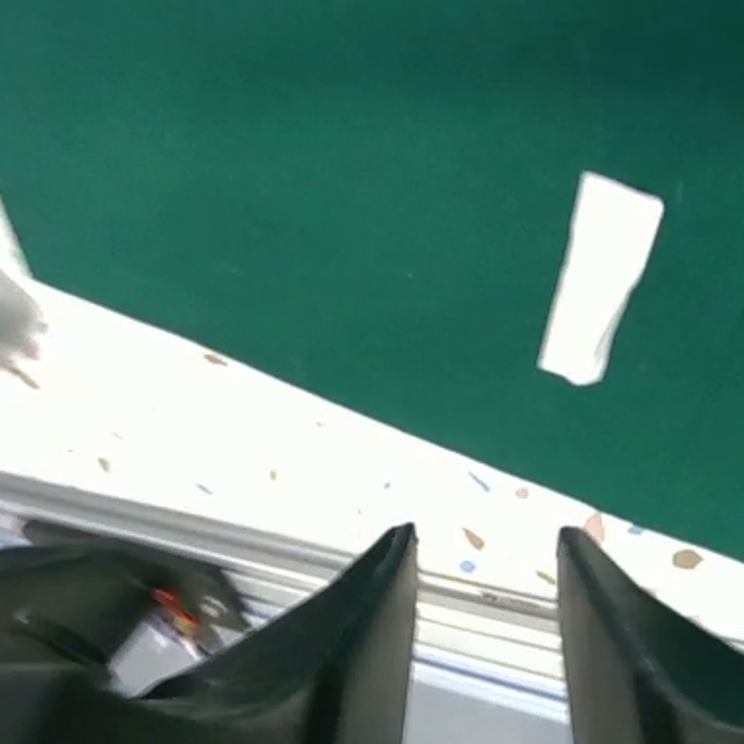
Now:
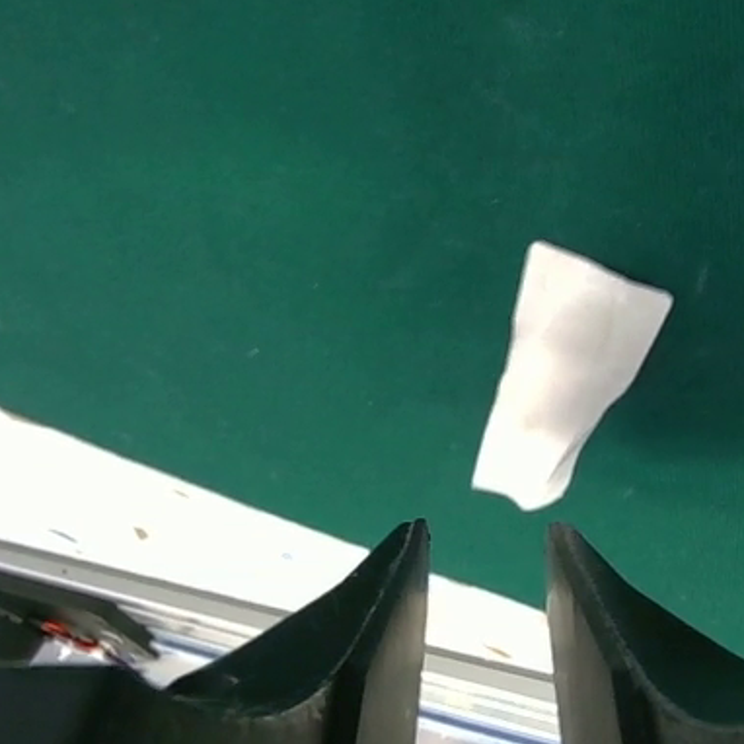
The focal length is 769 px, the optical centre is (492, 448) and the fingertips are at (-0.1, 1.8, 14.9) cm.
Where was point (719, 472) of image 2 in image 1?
[701, 342]
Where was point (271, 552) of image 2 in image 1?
[379, 477]
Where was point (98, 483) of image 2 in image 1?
[256, 422]
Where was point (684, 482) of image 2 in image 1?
[680, 353]
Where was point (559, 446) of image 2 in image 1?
[600, 328]
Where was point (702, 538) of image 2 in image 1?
[695, 406]
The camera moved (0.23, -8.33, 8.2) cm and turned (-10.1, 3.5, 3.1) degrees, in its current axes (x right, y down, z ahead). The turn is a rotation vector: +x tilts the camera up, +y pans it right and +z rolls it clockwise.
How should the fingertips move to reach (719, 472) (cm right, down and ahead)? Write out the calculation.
Match in image 1: (701, 342)
Lens distortion: small
Corrected for the turn = (701, 342) rotated by (10.1, -3.5, -3.1) degrees = (649, 191)
Shift in y = 191 - 472 = -281 px
Pixels from centre = 191 - 448 = -257 px
Depth = (focal length * move down - pixels from centre * move ahead) / shift = (769 * (-8.33) - (-257) * 8.2) / (-281) = (-6405.77 - (-2107.4)) / (-281) = -4298.37 / (-281) = 15.3 cm
Right of the camera = (x - centre x) * depth / focal length = (719 - 492) * 15.3 / 769 = 4.5 cm
Down from the camera = (y - centre y) * depth / focal length = (472 - 448) * 15.3 / 769 = 0.5 cm
From the fingertips = (right, down, depth) - fingertips = (4.5, 0.5, 15.3) - (-0.1, 1.8, 14.9) = (4.6, -1.3, 0.4) cm
Would closing now pinch that exact spot? maybe
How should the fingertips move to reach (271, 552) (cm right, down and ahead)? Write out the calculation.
Match in image 1: (379, 477)
Lens distortion: small
Corrected for the turn = (379, 477) rotated by (10.1, -3.5, -3.1) degrees = (327, 348)
Shift in y = 348 - 552 = -204 px
Pixels from centre = 348 - 448 = -100 px
Depth = (focal length * move down - pixels from centre * move ahead) / shift = (769 * (-8.33) - (-100) * 8.2) / (-204) = (-6405.77 - (-820)) / (-204) = -5585.77 / (-204) = 27.4 cm
Right of the camera = (x - centre x) * depth / focal length = (271 - 492) * 27.4 / 769 = -7.9 cm
Down from the camera = (y - centre y) * depth / focal length = (552 - 448) * 27.4 / 769 = 3.7 cm
From the fingertips = (right, down, depth) - fingertips = (-7.9, 3.7, 27.4) - (-0.1, 1.8, 14.9) = (-7.8, 1.9, 12.5) cm
Would closing now pinch that exact spot? no
